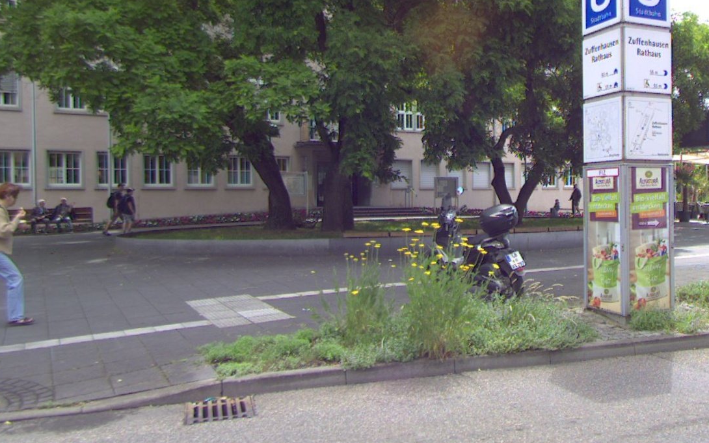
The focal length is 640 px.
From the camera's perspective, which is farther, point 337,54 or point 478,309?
point 337,54

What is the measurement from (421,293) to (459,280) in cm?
38

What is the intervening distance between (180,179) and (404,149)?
40.9ft

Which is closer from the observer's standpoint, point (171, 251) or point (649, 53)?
point (649, 53)

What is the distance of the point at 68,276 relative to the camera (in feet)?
39.1

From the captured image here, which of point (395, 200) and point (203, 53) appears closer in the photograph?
point (203, 53)

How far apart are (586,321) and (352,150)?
650cm

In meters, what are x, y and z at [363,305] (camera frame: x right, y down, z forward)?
(0.11, 0.81, 6.50)

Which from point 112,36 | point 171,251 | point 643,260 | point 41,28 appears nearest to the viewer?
point 643,260

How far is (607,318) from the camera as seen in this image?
7084mm

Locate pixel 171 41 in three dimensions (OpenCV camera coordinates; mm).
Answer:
(-3459, -3322, 12813)

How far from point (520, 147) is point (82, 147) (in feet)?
70.5

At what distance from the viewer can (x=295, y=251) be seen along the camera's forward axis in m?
14.2

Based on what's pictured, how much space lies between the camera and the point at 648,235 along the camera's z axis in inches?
278

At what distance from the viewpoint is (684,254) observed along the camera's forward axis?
1266 centimetres

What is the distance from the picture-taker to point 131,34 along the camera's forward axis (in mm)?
11974

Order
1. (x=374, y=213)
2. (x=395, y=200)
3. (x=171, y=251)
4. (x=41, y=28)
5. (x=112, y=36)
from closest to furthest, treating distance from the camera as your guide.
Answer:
(x=41, y=28) < (x=112, y=36) < (x=171, y=251) < (x=374, y=213) < (x=395, y=200)

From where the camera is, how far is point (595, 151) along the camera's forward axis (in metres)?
7.25

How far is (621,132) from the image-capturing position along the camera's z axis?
6928mm

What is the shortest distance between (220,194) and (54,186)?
7048 mm

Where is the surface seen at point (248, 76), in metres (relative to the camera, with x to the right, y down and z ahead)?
(-1.85, -2.49, 11.70)

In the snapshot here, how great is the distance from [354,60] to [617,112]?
578 centimetres

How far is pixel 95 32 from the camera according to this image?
1106 cm
